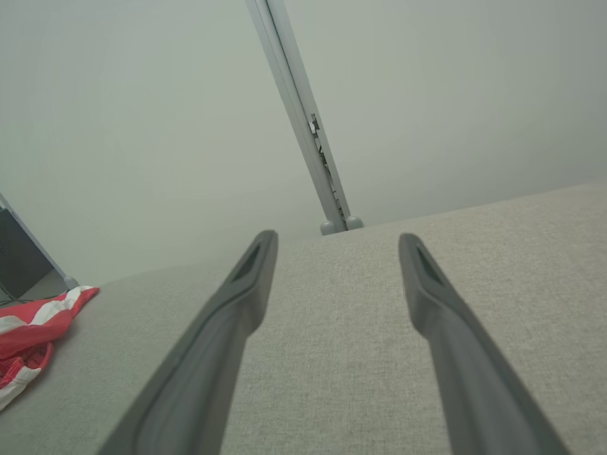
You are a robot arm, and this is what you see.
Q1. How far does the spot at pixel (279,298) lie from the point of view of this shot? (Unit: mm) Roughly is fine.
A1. 360

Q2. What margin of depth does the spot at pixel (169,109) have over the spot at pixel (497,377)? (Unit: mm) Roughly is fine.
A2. 707

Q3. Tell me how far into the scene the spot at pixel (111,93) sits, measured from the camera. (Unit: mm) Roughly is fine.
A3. 780

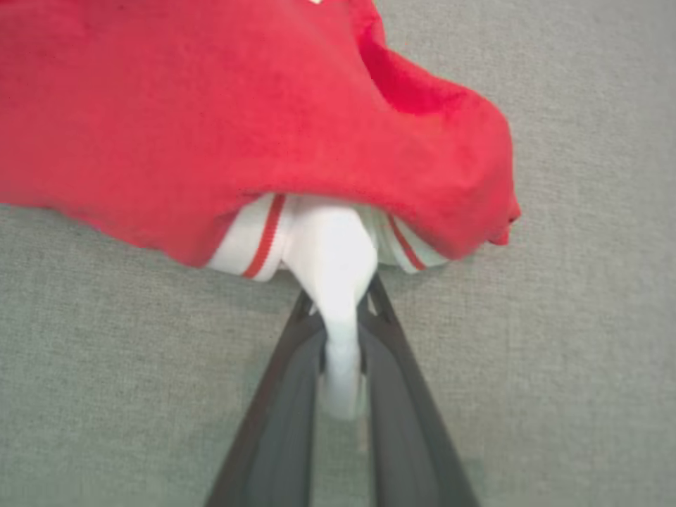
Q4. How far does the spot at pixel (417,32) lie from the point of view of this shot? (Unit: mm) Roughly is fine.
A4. 215

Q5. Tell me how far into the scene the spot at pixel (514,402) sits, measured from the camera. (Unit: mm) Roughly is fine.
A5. 161

